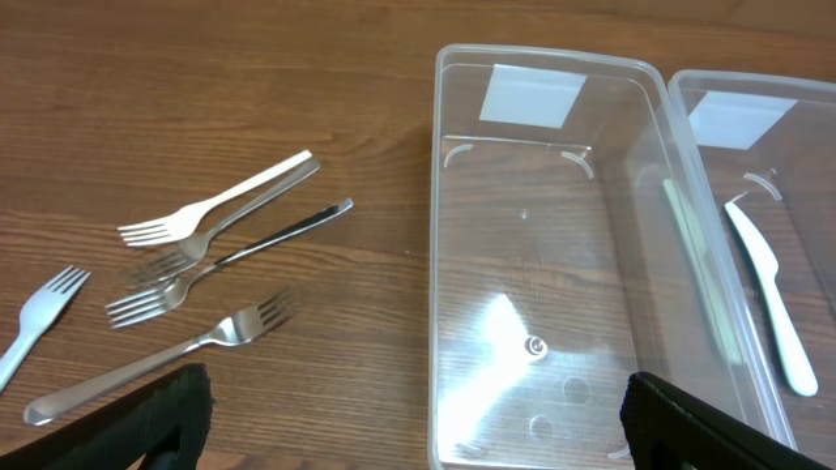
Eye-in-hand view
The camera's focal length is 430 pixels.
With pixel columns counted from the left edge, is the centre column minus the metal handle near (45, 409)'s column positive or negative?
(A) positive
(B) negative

A

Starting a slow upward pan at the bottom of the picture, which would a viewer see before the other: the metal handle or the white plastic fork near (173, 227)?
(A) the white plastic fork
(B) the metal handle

B

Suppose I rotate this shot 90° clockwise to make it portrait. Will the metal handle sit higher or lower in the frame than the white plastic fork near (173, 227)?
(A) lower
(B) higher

B

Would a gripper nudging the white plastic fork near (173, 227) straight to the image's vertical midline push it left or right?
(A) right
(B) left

A

